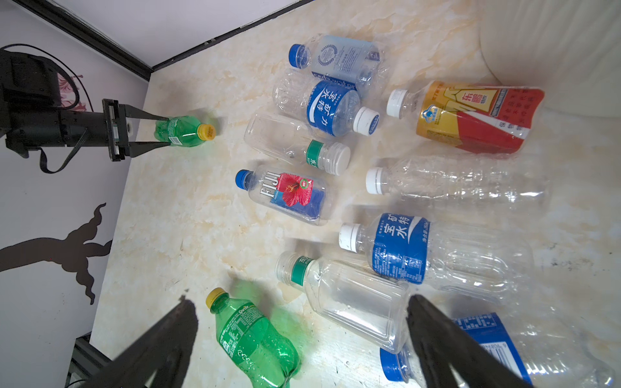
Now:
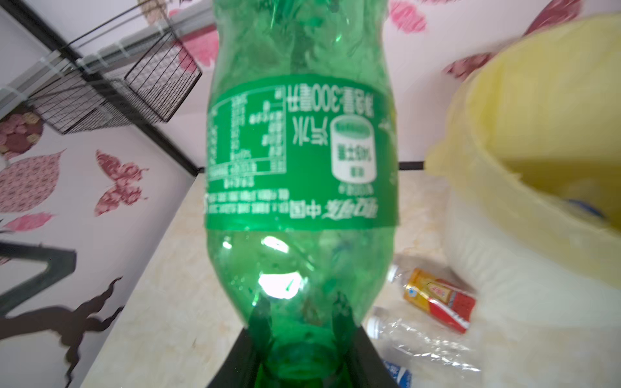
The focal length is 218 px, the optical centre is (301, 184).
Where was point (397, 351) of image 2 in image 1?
[409, 200]
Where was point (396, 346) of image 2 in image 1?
[408, 194]
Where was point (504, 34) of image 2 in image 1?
out of view
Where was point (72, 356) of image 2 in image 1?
[84, 279]
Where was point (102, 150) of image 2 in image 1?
out of view
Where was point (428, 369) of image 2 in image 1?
[455, 211]
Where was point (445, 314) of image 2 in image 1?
[486, 128]
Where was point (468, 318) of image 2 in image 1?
[528, 122]
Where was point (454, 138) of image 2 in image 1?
out of view
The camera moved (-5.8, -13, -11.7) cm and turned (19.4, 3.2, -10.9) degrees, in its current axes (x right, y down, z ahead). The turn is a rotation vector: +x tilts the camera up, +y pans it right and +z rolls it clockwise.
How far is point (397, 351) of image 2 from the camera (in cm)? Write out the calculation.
Same point in image 1: (409, 200)
Lens distortion: small, but non-square pixels can throw off triangulation
Estimated depth ≈ 36.3 cm
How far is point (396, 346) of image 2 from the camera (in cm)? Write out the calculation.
Same point in image 1: (408, 194)
Lens distortion: small, but non-square pixels can throw off triangulation
Estimated depth ≈ 36.8 cm
